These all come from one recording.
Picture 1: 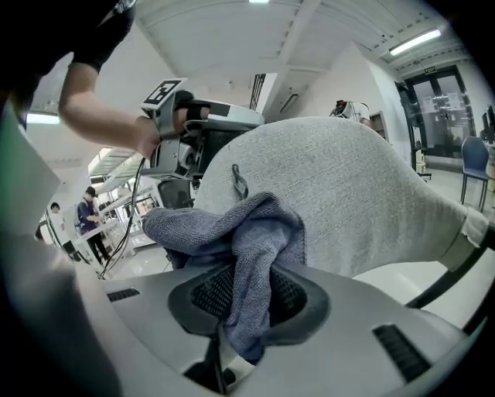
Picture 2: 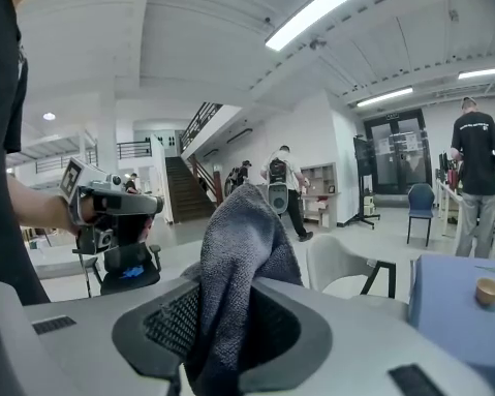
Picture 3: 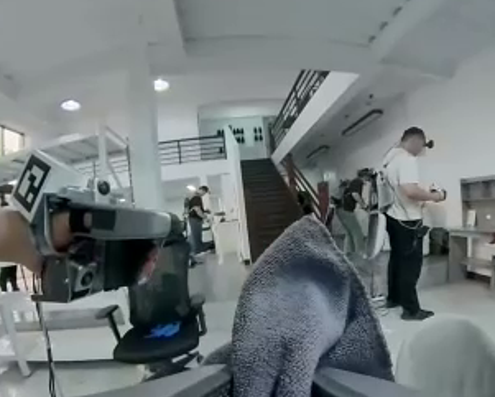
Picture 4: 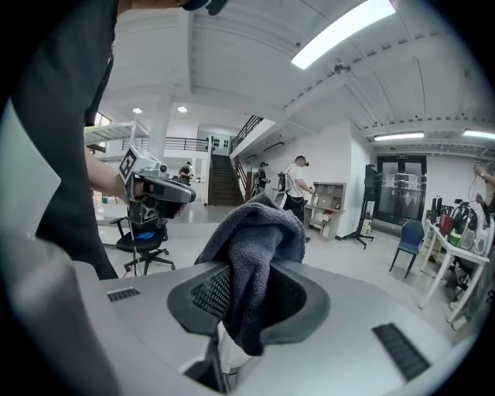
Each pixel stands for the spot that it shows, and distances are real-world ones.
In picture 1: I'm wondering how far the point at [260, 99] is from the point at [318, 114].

Roughly 1.99 metres in a straight line.

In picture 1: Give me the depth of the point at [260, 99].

Looks like 3.29 metres.

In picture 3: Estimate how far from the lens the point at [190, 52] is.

That's 2.42 metres.

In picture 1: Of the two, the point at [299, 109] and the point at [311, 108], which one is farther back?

It would be the point at [299, 109].

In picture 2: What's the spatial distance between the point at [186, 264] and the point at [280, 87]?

Roughly 3.66 metres in a straight line.

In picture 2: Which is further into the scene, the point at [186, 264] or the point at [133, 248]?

The point at [186, 264].

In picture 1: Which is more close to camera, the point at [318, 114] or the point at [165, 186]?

Going with the point at [165, 186].

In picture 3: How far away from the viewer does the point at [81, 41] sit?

Its depth is about 2.06 metres.

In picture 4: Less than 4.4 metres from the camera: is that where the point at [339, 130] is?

Yes.

